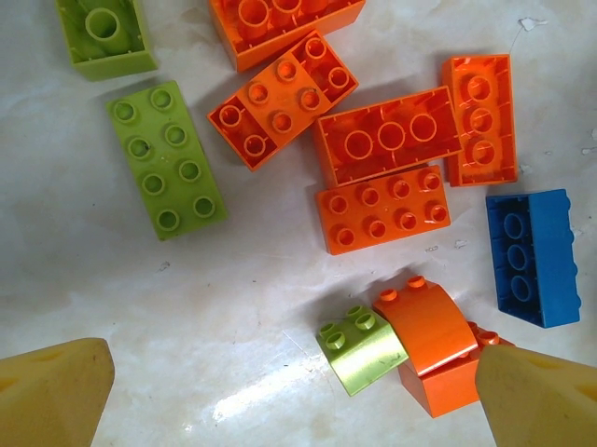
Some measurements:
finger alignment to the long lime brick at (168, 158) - Left 0.05 m, then up 0.03 m.
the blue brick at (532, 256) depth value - 0.17 m.
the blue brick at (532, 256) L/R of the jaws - Right.
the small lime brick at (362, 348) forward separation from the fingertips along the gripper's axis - 0.05 m.
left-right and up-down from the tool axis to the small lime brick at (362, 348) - Right 0.03 m, then down 0.04 m.
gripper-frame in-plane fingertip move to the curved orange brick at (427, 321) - Right 0.06 m, then down 0.04 m.
